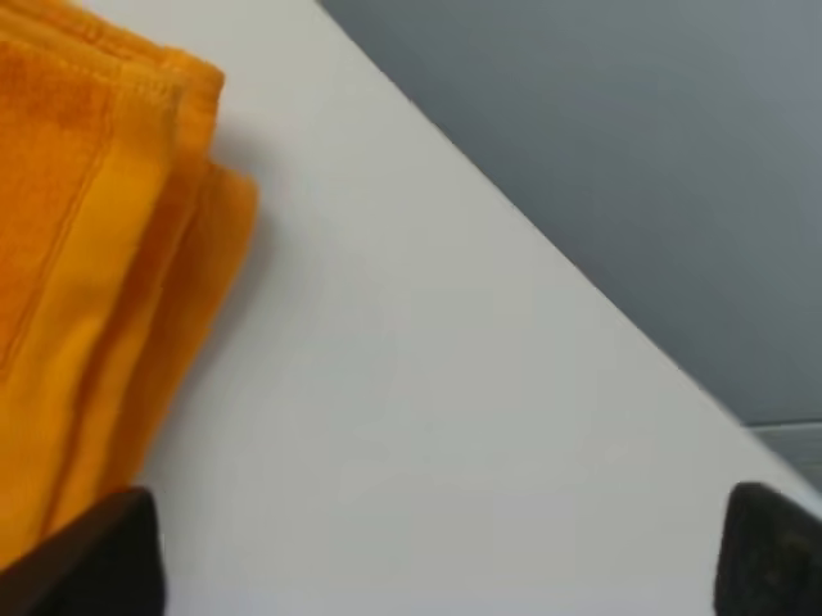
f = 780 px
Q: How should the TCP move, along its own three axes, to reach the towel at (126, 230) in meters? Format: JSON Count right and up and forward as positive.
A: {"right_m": -0.069, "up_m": 0.019, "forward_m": 0.085}
